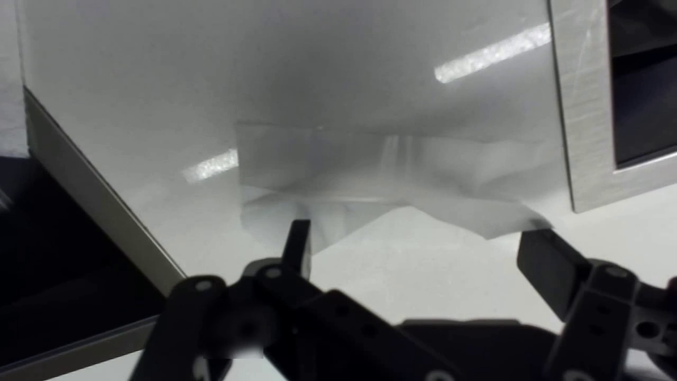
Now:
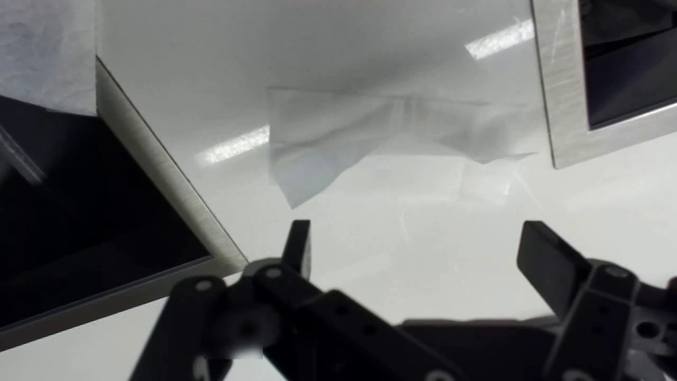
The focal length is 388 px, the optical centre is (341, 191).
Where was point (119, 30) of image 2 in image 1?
[50, 58]
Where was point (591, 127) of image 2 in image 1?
[618, 165]
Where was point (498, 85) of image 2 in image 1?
[508, 120]
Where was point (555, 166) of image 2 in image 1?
[575, 209]
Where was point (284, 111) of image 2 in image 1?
[255, 151]
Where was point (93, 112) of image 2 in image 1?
[25, 153]
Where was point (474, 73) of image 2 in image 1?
[480, 105]
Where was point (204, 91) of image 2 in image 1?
[158, 128]
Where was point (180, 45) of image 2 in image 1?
[125, 75]
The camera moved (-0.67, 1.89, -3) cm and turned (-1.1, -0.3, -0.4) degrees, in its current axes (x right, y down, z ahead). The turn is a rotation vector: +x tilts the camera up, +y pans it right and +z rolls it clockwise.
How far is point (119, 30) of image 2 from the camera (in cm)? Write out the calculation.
Match in image 1: (50, 58)
Lens distortion: small
Without the rotation = (50, 58) rotated by (1.1, 0.3, 0.4) degrees = (52, 48)
Parallax in x = 52 - 119 = -67 px
Pixels from centre = 52 - 341 = -289 px
Depth = (focal length * move right - pixels from centre * move ahead) / parallax = (388 * (-0.67) - (-289) * (-3)) / (-67) = (-259.96 - 867) / (-67) = -1126.96 / (-67) = 16.8 cm
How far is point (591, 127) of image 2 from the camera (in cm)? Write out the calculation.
Match in image 1: (618, 165)
Lens distortion: small
Without the rotation = (618, 165) rotated by (1.1, 0.3, 0.4) degrees = (622, 159)
Parallax in y = 159 - 127 = 32 px
Pixels from centre = 159 - 191 = -32 px
Depth = (focal length * move down - pixels from centre * move ahead) / parallax = (388 * 1.89 - (-32) * (-3)) / 32 = (733.32 - 96) / 32 = 637.32 / 32 = 19.9 cm
